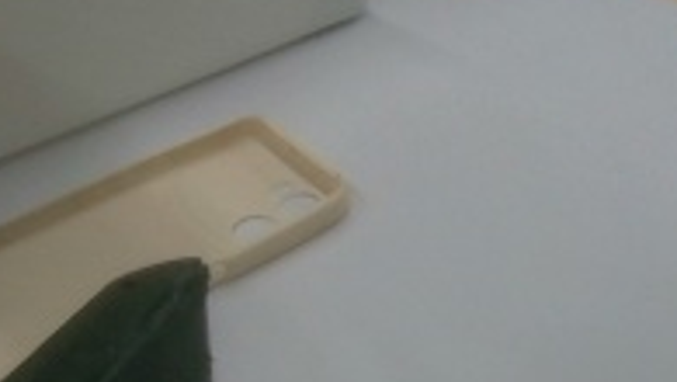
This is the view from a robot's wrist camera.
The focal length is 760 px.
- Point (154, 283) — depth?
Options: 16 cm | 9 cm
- 9 cm
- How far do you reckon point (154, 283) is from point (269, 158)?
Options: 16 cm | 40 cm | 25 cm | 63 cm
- 25 cm
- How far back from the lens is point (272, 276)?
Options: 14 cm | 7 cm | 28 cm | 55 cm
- 28 cm
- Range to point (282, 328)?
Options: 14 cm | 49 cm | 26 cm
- 26 cm
